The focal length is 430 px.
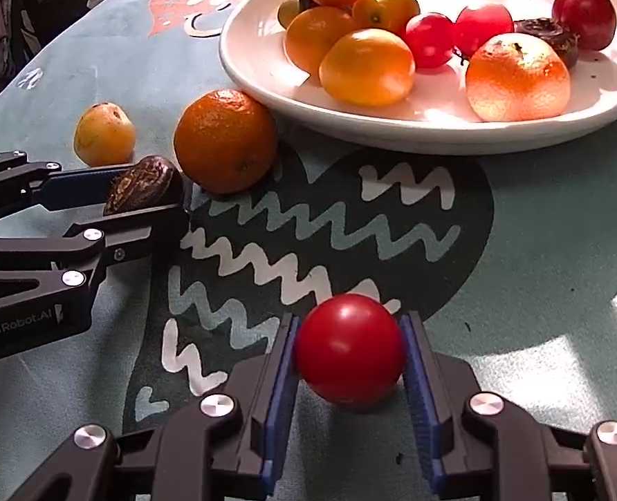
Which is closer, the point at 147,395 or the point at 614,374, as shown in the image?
the point at 614,374

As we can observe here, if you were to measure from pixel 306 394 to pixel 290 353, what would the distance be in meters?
0.033

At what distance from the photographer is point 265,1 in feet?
0.827

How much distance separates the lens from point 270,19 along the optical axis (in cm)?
25.0

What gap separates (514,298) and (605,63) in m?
0.155

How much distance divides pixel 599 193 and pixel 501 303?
6.5 cm

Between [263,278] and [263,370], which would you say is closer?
[263,370]

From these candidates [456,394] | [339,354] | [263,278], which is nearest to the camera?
[456,394]

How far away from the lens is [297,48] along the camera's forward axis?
0.645 ft

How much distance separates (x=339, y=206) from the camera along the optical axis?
171mm

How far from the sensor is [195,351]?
150 mm

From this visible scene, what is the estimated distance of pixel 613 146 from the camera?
0.148 metres

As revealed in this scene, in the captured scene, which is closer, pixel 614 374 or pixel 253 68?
pixel 614 374

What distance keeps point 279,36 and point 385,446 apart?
23.9cm

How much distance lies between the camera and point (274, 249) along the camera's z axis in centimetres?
16.9

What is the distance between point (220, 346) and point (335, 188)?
3.12 inches

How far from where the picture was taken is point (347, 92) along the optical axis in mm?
174

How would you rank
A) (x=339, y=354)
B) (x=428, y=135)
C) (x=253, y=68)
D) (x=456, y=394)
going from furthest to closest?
(x=253, y=68), (x=428, y=135), (x=339, y=354), (x=456, y=394)

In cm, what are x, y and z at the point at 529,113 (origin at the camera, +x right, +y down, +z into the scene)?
(8.4, -5.2, 14.1)

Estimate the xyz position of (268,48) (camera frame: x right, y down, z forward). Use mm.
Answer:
(-27, -121, 235)

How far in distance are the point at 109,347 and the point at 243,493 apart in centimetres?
11.3

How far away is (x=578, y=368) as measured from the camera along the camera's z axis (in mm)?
108

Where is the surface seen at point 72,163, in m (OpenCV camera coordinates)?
(-0.156, -0.053, 0.243)
